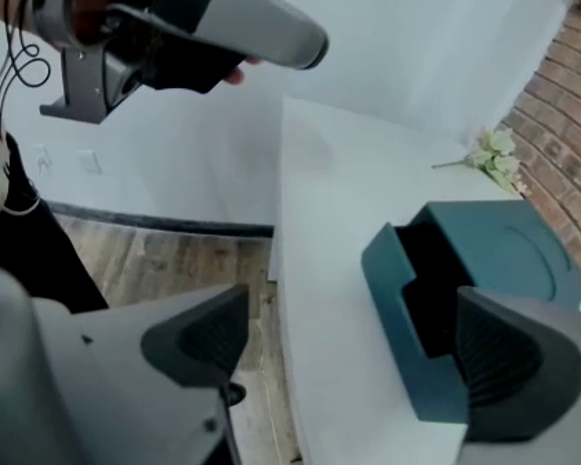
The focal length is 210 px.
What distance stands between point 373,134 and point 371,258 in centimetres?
27.4

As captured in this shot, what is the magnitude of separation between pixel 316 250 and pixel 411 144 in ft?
1.076

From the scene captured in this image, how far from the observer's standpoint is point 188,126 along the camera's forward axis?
57.9 cm

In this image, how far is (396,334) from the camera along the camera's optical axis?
129 mm

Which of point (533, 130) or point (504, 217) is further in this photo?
point (533, 130)

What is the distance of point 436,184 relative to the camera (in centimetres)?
26.9

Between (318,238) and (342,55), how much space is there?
1.626 ft

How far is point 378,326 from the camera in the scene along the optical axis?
0.481 feet

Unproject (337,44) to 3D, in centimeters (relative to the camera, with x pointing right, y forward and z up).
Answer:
(8.8, 36.7, 45.2)

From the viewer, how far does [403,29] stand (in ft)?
1.003

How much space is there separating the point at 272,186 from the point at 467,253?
71.5cm

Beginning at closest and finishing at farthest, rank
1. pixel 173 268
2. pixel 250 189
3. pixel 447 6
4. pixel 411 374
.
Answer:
pixel 411 374 → pixel 447 6 → pixel 250 189 → pixel 173 268

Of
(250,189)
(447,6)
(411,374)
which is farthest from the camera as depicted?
(250,189)

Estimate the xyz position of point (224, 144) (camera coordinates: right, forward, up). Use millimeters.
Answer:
(-221, 631, 269)

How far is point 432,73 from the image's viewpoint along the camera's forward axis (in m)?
0.378

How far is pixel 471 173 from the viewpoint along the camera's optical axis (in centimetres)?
32.0

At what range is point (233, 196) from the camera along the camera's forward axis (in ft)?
2.688

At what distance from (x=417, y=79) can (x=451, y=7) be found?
23.2 cm

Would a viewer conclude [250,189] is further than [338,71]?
Yes

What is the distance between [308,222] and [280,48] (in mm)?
142

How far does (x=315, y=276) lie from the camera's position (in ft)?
0.537

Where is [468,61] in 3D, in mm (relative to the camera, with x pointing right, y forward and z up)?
(398, 257, 391)

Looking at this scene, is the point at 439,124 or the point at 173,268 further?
the point at 173,268
